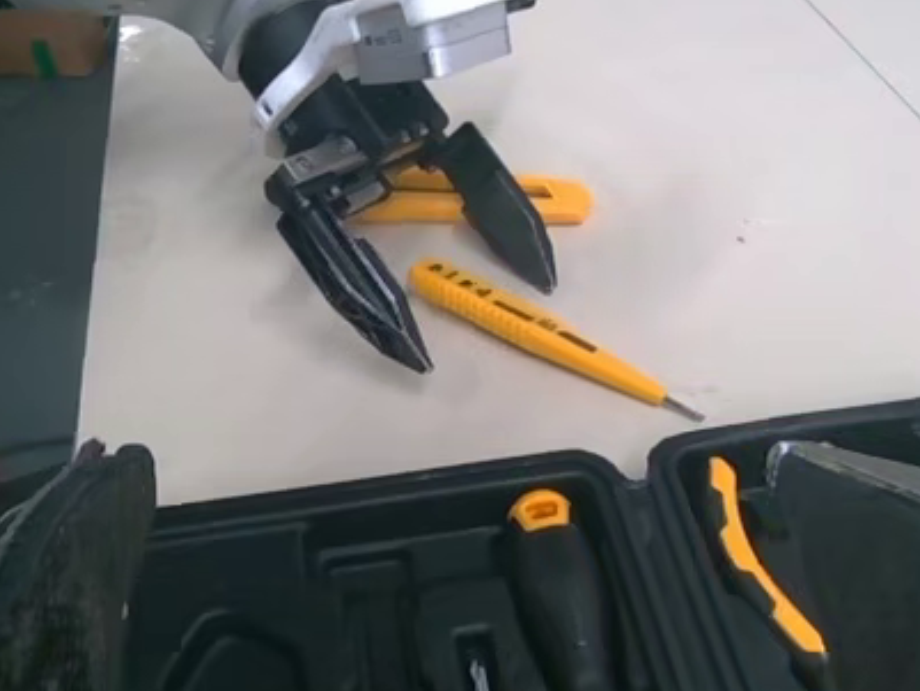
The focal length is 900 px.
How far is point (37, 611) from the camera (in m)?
0.068
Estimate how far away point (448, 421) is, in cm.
32.0
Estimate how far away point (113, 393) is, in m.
0.336
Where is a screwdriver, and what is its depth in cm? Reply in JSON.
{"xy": [439, 281], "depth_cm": 35.1}
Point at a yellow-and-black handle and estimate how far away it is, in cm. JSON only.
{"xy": [755, 584], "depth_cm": 24.7}
